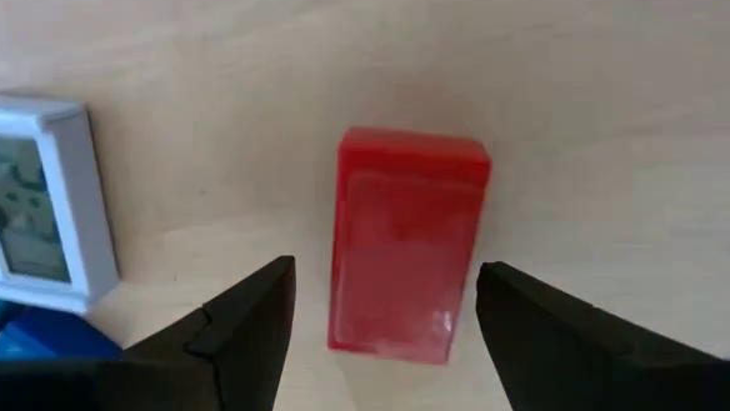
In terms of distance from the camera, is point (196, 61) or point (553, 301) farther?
point (196, 61)

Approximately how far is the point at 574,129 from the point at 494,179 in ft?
0.072

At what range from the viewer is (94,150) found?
0.384ft

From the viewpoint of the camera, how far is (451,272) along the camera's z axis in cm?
8.8

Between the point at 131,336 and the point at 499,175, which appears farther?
the point at 131,336

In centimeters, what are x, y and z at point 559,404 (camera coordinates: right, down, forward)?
(3.3, 3.4, 7.0)

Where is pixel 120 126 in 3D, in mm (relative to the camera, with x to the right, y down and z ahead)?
(-70, -23, 113)

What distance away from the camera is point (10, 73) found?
110mm

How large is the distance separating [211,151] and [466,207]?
0.238 feet

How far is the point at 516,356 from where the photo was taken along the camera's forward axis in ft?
0.273

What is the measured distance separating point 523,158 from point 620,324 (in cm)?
4.7

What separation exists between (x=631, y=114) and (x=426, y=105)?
4.7 centimetres

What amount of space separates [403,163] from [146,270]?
0.338ft

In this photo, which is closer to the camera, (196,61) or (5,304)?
(196,61)

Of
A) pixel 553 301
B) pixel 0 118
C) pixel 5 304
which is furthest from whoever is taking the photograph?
pixel 5 304

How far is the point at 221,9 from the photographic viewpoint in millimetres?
97

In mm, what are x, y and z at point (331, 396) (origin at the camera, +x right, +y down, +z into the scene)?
(-12, 71, 149)

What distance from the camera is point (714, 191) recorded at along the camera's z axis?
0.102 metres

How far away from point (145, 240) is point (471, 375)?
0.382 feet

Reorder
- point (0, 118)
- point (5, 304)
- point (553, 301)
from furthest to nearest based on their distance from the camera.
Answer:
1. point (5, 304)
2. point (0, 118)
3. point (553, 301)

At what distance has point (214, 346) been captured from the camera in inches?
2.37

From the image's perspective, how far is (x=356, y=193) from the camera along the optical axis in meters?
0.082

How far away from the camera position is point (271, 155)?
0.111 metres
